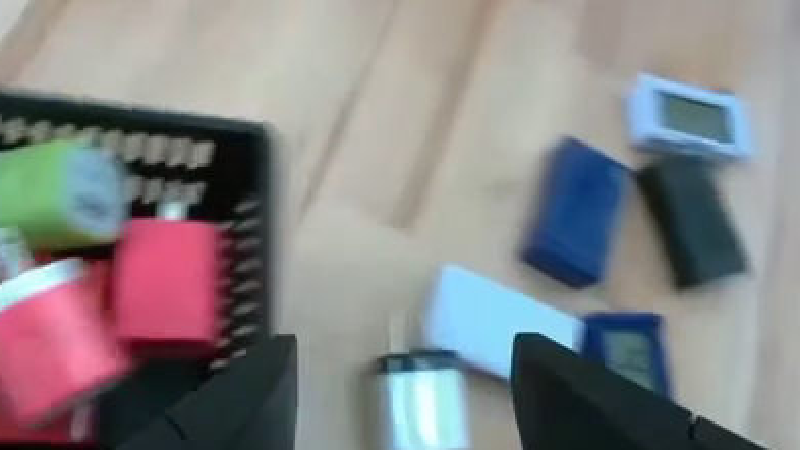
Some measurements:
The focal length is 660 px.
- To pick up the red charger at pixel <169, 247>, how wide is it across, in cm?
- 3.1 centimetres
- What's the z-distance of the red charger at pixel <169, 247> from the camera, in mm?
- 204 millimetres
